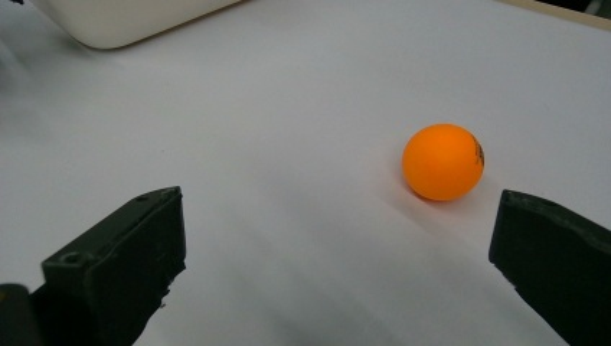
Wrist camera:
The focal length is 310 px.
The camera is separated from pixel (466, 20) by 0.31 m.
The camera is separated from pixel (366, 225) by 0.16 m.
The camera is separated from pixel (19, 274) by 0.15 m.
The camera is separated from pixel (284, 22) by 0.31 m.
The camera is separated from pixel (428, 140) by 0.16 m.
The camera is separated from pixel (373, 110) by 0.22 m.
